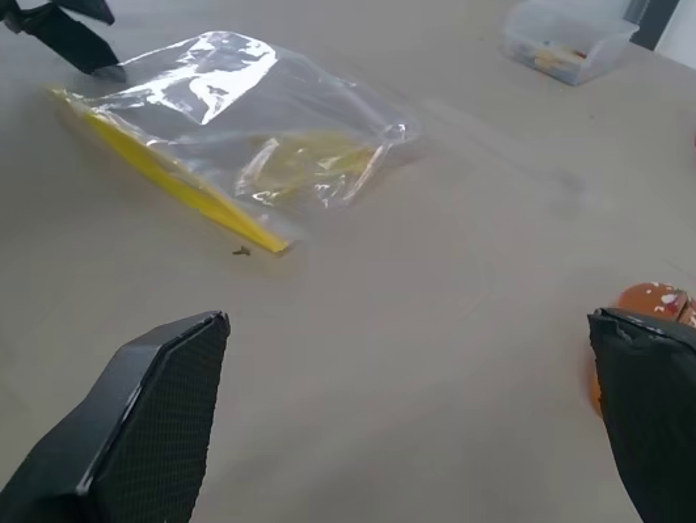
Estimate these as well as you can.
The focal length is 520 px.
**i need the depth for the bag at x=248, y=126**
Depth: 34.3 centimeters.

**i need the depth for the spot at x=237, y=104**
Depth: 36.3 centimeters.

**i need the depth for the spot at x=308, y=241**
Depth: 27.3 centimeters.

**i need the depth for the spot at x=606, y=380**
Depth: 9.1 centimeters.

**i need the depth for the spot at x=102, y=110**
Depth: 33.9 centimeters.

